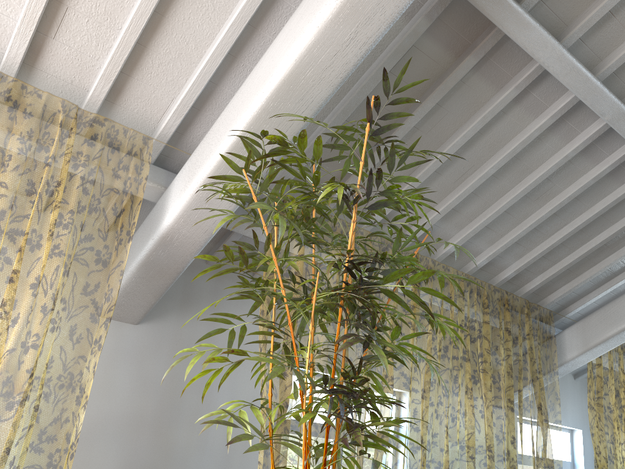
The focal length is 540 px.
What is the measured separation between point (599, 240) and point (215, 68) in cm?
379

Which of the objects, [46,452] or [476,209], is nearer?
[476,209]

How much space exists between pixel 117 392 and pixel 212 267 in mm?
2017

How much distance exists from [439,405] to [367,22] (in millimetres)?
7310

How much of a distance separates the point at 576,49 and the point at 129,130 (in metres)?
8.01

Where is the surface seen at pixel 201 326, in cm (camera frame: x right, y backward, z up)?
(-83, -405, -69)

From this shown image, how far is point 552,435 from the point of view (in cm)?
975

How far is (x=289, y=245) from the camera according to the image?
210 centimetres

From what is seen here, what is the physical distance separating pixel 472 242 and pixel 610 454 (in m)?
8.53

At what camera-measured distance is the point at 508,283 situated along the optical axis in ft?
17.2

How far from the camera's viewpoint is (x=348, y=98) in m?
3.29

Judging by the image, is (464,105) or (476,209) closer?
(464,105)

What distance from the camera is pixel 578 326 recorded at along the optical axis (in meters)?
5.48

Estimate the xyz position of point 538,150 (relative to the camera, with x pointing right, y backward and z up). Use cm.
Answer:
(166, -397, 62)

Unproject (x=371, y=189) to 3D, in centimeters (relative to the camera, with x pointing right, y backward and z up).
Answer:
(24, -225, 19)

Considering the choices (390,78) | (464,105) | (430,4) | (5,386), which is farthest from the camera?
(5,386)

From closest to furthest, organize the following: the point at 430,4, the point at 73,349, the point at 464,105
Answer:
the point at 430,4, the point at 464,105, the point at 73,349

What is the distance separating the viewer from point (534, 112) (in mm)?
3694

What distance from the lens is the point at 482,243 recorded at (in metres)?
4.70

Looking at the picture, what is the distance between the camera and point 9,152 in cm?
915

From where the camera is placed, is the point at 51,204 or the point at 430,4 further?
the point at 51,204

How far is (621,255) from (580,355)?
1071 millimetres

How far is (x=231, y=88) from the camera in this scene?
316cm
